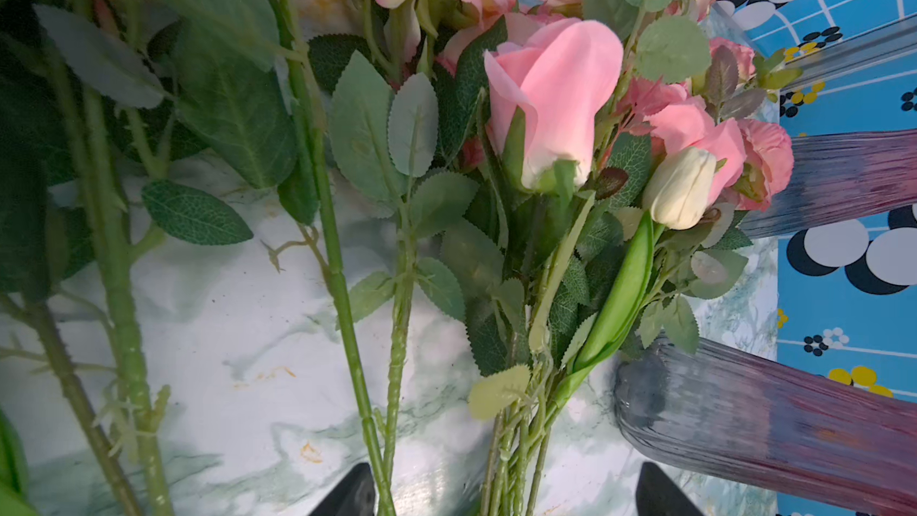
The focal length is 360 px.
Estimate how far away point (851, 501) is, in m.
0.233
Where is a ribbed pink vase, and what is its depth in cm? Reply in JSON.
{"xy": [725, 414], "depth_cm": 27.9}
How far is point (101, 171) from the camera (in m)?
0.117
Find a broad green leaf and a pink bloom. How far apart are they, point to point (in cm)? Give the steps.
Broad green leaf: at (189, 212), depth ≈ 13.1 cm
Pink bloom: at (555, 76), depth ≈ 14.4 cm
Gap across the image ≈ 14.4 cm
Depth gap = 14.4 - 13.1 = 1.3 cm
Total distance = sqrt(gap across the image^2 + depth gap^2) = sqrt(14.4^2 + 1.3^2) = 14.5 cm
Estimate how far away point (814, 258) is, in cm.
61.3
